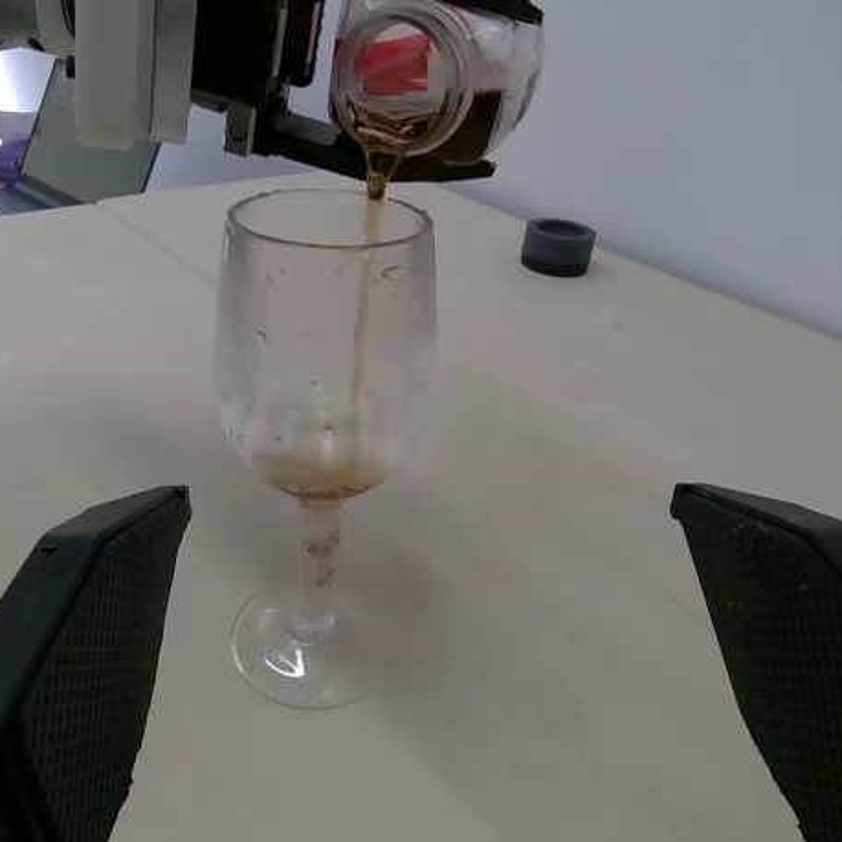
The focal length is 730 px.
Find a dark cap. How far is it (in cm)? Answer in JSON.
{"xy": [558, 244], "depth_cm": 66.8}
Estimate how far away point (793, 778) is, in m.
0.076
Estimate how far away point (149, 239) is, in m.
0.703
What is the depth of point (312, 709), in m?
0.286
